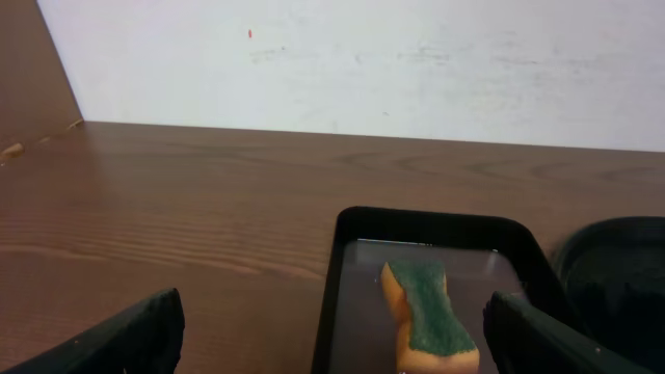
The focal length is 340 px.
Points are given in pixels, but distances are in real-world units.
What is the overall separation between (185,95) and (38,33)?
0.817 ft

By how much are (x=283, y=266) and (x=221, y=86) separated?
0.390 m

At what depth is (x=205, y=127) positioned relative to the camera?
2.095ft

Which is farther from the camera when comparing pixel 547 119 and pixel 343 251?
pixel 547 119

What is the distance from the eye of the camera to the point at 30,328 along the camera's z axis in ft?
0.896

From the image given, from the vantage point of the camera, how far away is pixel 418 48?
1.701 feet

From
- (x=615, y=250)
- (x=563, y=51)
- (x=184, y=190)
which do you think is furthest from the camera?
(x=563, y=51)

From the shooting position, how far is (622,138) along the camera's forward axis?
56.2cm

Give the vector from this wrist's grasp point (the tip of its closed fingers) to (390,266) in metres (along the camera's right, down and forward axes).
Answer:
(0.050, 0.037, 0.208)

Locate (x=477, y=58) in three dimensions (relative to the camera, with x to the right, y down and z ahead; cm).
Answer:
(22.0, -19.9, 51.8)

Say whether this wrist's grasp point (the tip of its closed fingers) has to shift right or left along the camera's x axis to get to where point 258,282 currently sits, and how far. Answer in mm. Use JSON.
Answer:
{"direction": "left", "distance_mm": 72}

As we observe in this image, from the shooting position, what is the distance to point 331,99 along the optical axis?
579 millimetres

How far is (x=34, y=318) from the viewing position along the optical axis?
28.2 centimetres

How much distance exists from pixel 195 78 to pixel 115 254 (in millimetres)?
354

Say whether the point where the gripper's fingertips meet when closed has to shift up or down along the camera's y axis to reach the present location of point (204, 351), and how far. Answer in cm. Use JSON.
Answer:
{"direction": "down", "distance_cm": 9.3}

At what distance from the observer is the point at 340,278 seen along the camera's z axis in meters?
0.318

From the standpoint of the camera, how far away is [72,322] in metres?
0.278

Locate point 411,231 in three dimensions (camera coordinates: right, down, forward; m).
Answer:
(0.082, 0.046, 0.360)

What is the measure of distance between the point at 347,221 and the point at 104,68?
1.798ft

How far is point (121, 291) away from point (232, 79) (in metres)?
0.394

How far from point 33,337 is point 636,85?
79.9 cm

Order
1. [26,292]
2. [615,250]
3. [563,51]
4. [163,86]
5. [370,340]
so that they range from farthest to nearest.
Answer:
[163,86] > [563,51] > [615,250] > [26,292] > [370,340]

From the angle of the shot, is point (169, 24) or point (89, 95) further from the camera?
point (89, 95)

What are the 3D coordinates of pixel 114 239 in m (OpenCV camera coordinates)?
(-0.243, 0.057, 0.368)

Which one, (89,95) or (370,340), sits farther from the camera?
(89,95)

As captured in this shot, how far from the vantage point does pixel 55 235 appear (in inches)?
14.66

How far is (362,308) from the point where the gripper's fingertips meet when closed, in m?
0.209
